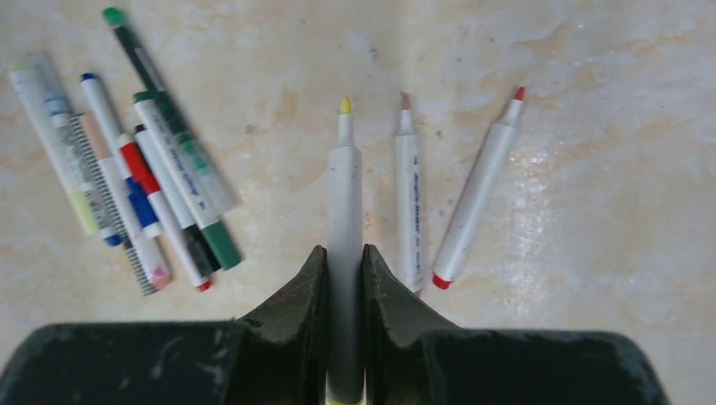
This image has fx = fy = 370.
camera depth of the spot at pixel <154, 317> (cm):
26
the spot at pixel <286, 240> depth estimate (cm):
23
the spot at pixel <578, 46> vs the spot at pixel <59, 90> nearer camera:
spot at pixel <578, 46>
